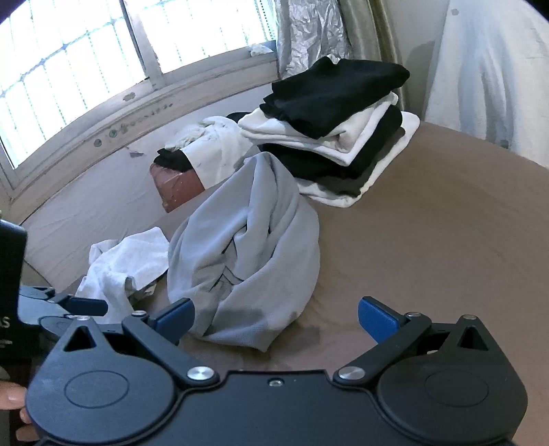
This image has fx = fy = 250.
- please estimate depth for the point at (232, 40)
In meters, please.
- 0.963 m.
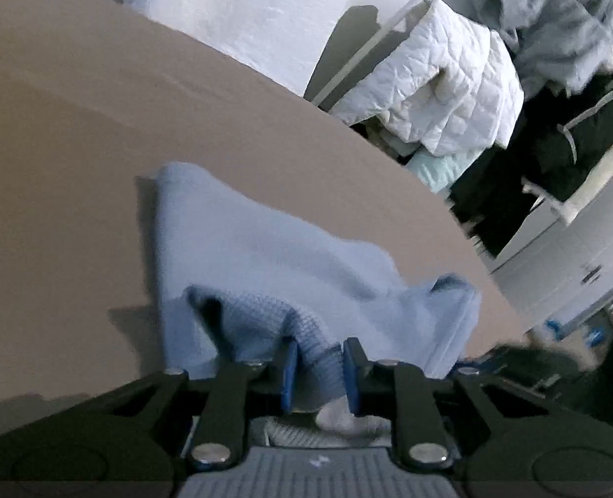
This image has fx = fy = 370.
- please estimate depth for the point at (564, 192)
In meters, please.
- 1.350 m.
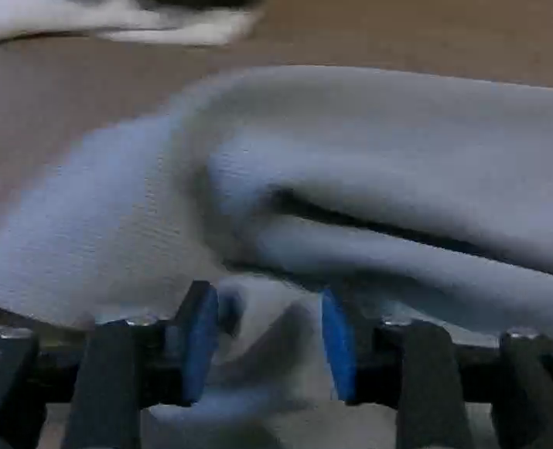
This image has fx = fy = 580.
- please estimate depth for the point at (526, 407)
In meters, please.
- 0.079 m.
